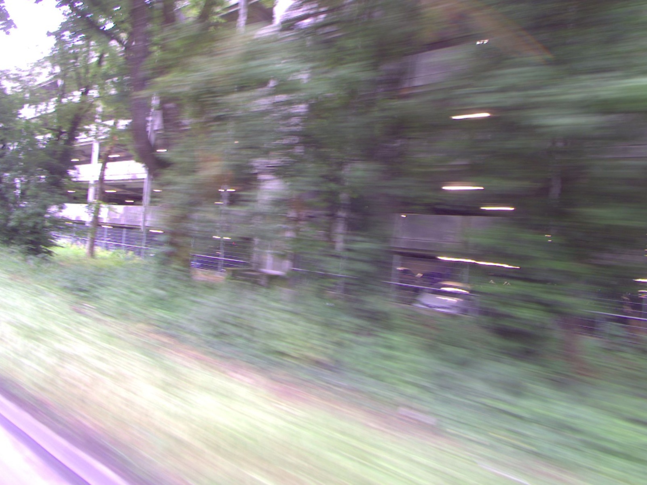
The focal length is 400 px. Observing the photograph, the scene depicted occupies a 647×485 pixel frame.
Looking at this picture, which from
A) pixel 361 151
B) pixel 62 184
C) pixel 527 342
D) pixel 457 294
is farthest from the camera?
pixel 62 184

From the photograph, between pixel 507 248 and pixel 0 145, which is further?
pixel 0 145

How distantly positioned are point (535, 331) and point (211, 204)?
4608 mm

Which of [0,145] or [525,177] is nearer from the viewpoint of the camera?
[525,177]

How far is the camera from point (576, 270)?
3.78 meters

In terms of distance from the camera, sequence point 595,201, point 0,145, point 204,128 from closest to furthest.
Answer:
point 595,201 → point 204,128 → point 0,145

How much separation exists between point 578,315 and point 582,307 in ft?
0.38

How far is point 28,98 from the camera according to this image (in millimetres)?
16420

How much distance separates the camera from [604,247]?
3899mm

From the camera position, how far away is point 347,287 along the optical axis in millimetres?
5337

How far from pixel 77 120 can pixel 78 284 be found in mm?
11002

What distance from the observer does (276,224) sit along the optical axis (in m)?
4.95

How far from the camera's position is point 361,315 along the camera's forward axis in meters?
5.33

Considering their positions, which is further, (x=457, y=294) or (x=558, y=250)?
(x=457, y=294)

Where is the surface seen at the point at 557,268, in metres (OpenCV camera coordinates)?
(2.32, 0.25, 3.80)

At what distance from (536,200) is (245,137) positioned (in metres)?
3.42

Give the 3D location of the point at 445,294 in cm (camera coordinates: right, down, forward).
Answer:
(418, 170, 1340)

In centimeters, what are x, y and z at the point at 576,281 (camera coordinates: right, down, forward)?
(267, 39, 402)

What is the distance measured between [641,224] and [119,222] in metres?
28.9

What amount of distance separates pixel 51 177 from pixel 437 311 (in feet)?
47.4

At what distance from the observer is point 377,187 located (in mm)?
5156

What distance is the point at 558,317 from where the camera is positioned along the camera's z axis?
161 inches

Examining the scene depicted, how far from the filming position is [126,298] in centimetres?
610
